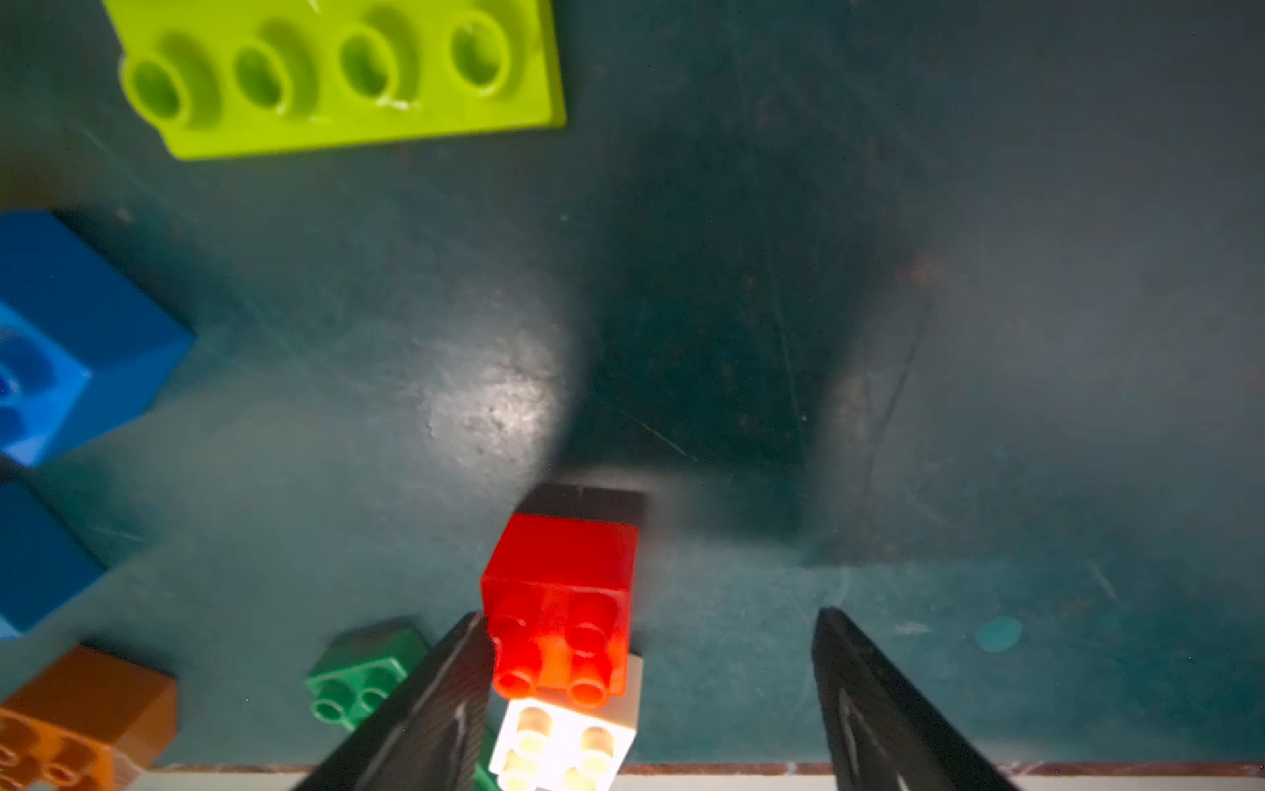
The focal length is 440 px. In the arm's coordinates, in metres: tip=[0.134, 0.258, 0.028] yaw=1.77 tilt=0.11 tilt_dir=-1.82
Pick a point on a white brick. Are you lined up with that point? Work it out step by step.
White brick: pixel (561, 747)
Where the gripper would land: (647, 571)
Error right in the image ≈ -0.019 m
Error up in the image ≈ -0.035 m
Image right, in the arm's axes = (cos(yaw), sin(yaw)) = (cos(1.77), sin(1.77)) = (-0.198, 0.980)
Image up, in the arm's axes = (-sin(yaw), cos(yaw)) = (-0.980, -0.198)
Move = error right × image right + error up × image up = -0.019 × (-0.198, 0.980) + (-0.035) × (-0.980, -0.198) = (0.038, -0.012) m
Goal = tip + move = (0.134, 0.258) + (0.038, -0.012) = (0.172, 0.246) m
Distance to move = √(0.038² + (-0.012)²) = 0.040 m
Lined up (within 0.02 m)? 0.040 ≥ 0.02, so no
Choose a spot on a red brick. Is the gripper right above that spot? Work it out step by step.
Red brick: pixel (557, 602)
Where the gripper would land: (647, 571)
Error right in the image ≈ -0.017 m
Error up in the image ≈ 0.010 m (measured in the arm's xy plane; from this camera angle, the point appears below the landing spot)
Image right, in the arm's axes = (cos(yaw), sin(yaw)) = (cos(1.77), sin(1.77)) = (-0.198, 0.980)
Image up, in the arm's axes = (-sin(yaw), cos(yaw)) = (-0.980, -0.198)
Move = error right × image right + error up × image up = -0.017 × (-0.198, 0.980) + 0.010 × (-0.980, -0.198) = (-0.006, -0.019) m
Goal = tip + move = (0.134, 0.258) + (-0.006, -0.019) = (0.128, 0.239) m
Distance to move = √((-0.006)² + (-0.019)²) = 0.01992 m
Lined up (within 0.02 m)? 0.01992 < 0.02, so yes
